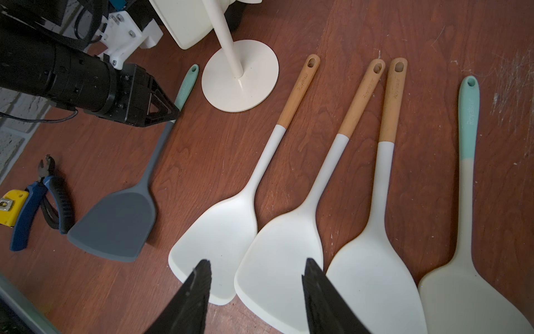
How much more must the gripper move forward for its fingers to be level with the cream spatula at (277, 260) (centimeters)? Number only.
8.5

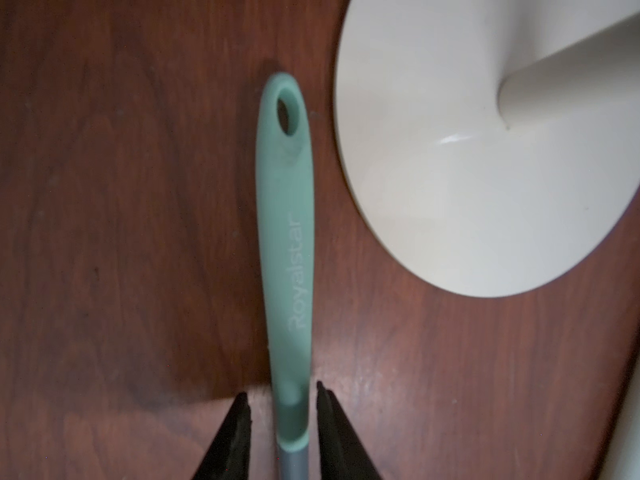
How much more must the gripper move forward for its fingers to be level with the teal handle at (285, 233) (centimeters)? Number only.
1.5

